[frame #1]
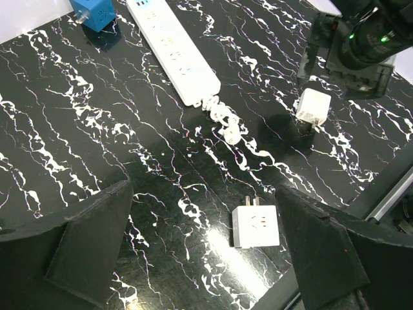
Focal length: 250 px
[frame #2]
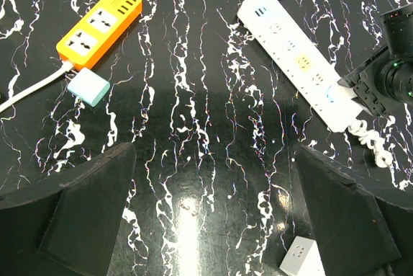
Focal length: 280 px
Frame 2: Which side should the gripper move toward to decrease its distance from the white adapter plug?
Right.
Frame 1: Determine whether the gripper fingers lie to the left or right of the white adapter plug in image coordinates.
Left.
